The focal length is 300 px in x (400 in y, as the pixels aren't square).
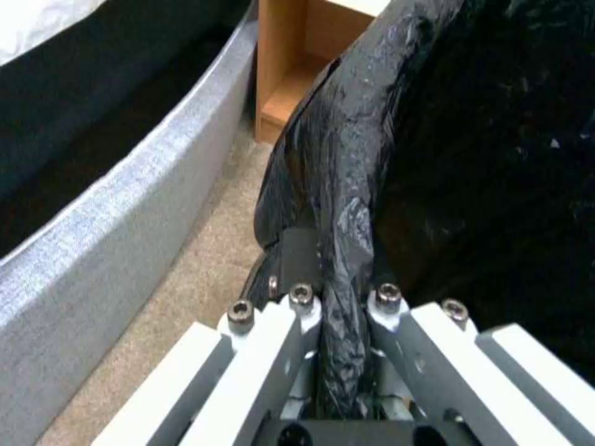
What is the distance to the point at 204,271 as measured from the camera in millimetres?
534

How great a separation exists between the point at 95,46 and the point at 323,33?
0.683 metres

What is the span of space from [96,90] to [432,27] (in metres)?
0.343

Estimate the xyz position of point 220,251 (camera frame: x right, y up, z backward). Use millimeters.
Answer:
(-142, -38, -560)

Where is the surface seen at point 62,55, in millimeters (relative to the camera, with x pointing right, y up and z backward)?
(-220, 119, -282)

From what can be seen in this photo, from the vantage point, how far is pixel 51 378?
34.6 centimetres

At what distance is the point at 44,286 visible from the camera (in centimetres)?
29.5

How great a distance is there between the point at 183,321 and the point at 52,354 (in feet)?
0.569

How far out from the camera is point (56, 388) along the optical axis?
360 mm

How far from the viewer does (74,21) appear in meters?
0.274

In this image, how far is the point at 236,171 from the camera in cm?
68.1

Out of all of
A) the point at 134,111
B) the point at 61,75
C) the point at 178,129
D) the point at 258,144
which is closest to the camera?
the point at 61,75

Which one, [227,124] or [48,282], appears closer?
[48,282]

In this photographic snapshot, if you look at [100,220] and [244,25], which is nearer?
[100,220]

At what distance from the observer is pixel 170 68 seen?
42.4 cm

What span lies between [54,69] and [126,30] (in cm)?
9.4

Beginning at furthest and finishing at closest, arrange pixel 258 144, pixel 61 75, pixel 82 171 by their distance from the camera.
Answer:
1. pixel 258 144
2. pixel 82 171
3. pixel 61 75

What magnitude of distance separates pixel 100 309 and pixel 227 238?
236 mm

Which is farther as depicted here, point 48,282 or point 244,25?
point 244,25

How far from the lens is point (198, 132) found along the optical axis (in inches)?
18.28

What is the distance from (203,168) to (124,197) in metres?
0.175

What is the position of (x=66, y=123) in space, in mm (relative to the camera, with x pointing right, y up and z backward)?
(-232, 76, -302)

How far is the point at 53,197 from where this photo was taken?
30.7 centimetres
